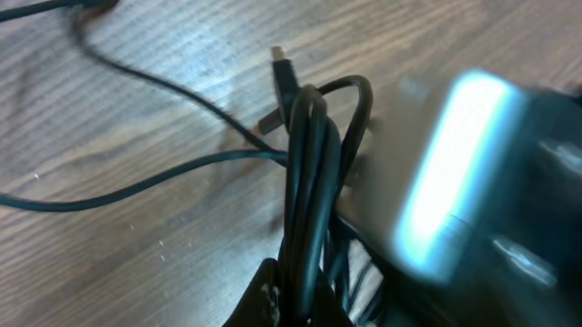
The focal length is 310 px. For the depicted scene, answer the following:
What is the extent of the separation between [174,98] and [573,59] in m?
0.43

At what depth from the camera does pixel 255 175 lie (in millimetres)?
243

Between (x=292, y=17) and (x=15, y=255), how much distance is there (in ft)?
0.81

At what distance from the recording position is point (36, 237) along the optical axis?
0.20 m

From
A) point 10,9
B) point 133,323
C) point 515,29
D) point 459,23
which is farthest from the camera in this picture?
point 515,29

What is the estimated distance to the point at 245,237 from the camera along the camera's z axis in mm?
245

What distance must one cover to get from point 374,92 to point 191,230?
187 mm

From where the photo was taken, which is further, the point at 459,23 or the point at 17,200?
the point at 459,23

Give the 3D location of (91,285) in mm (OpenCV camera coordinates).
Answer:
(-136, 83, 214)

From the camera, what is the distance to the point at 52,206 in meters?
0.20

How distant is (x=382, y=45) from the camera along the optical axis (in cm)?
26.9

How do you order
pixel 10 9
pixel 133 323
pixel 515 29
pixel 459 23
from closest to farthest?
pixel 10 9, pixel 133 323, pixel 459 23, pixel 515 29

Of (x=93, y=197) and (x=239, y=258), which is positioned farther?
(x=239, y=258)

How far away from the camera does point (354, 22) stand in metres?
0.26

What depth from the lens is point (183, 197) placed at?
0.23 meters

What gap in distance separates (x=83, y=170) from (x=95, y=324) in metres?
0.11

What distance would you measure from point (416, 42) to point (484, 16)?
8.7 centimetres

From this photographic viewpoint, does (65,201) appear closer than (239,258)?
Yes

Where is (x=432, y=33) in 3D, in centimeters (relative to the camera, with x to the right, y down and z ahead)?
(13.1, -12.0, 28.5)

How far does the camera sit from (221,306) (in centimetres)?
24.4

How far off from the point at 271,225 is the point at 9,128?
0.18m

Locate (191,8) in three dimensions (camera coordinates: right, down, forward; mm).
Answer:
(-69, -108, 219)

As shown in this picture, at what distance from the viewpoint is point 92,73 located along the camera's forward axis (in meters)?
0.20
